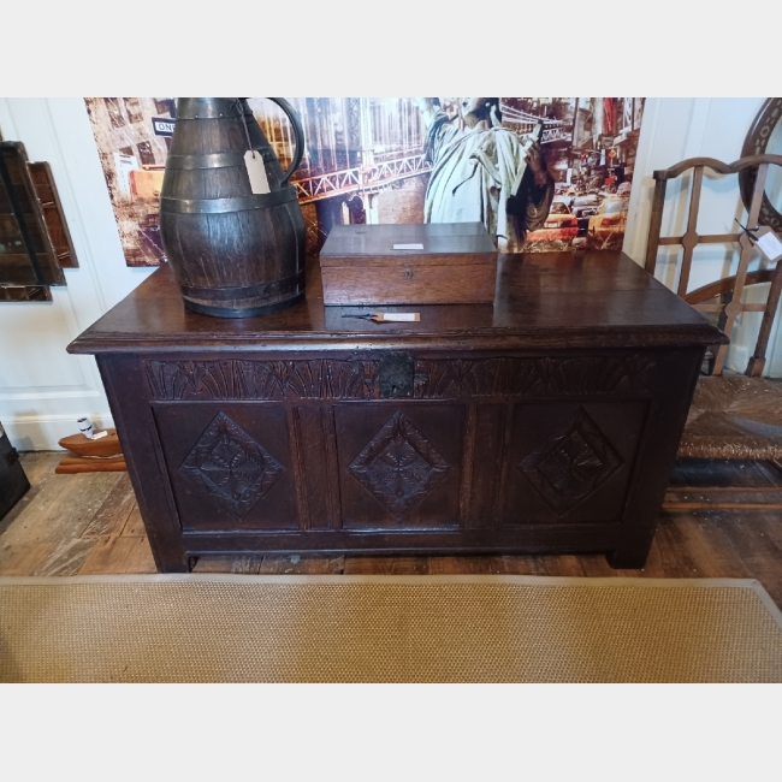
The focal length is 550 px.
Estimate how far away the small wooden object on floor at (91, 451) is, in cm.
218.2
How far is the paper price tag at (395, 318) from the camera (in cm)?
138.9
